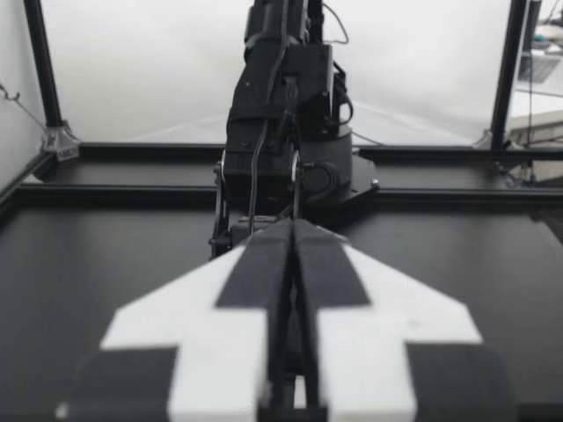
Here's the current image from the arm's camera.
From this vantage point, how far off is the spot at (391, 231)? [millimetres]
The spot at (391, 231) sits about 709 millimetres away.

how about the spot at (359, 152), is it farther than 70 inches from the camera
no

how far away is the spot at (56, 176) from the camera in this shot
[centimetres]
It's about 85.8 centimetres away.

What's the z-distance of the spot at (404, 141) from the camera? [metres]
Somewhere near 1.006 metres.

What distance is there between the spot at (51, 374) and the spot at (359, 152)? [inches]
That's roughly 23.0 inches.

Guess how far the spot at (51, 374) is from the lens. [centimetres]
Looks like 48.8 centimetres.

